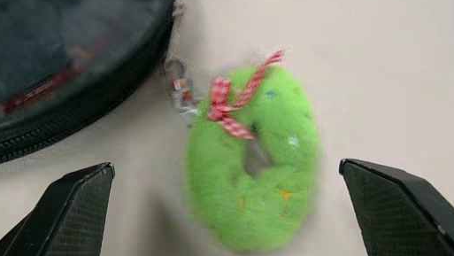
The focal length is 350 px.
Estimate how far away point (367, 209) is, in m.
0.088
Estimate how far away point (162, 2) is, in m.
0.155
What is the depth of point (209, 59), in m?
0.178
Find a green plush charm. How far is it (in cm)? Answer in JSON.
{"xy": [253, 138], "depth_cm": 14.9}
